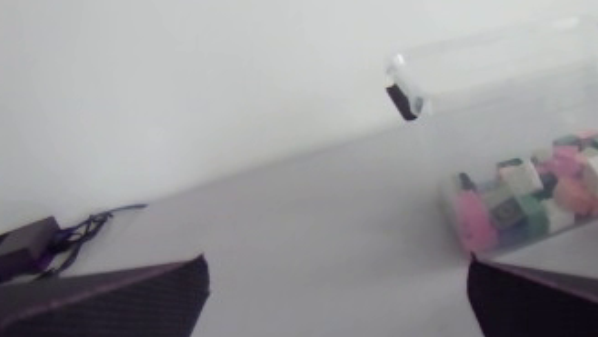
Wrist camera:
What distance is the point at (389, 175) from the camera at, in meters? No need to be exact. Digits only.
0.57

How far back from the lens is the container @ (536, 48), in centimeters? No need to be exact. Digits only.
41

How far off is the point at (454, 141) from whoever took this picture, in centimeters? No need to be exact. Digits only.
30

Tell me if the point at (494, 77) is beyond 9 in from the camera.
Yes.

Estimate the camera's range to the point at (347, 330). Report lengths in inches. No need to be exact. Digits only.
14

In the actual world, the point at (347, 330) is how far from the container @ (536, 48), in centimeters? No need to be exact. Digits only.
38

